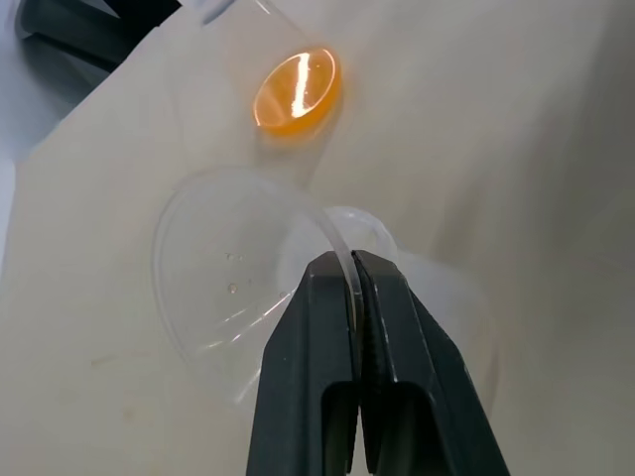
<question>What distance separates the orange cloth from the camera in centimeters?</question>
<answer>Not in this picture</answer>
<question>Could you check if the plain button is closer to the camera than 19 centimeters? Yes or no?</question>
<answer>Plain button not found</answer>
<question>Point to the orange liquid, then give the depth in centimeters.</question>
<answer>(295, 91), 32.0 centimeters</answer>
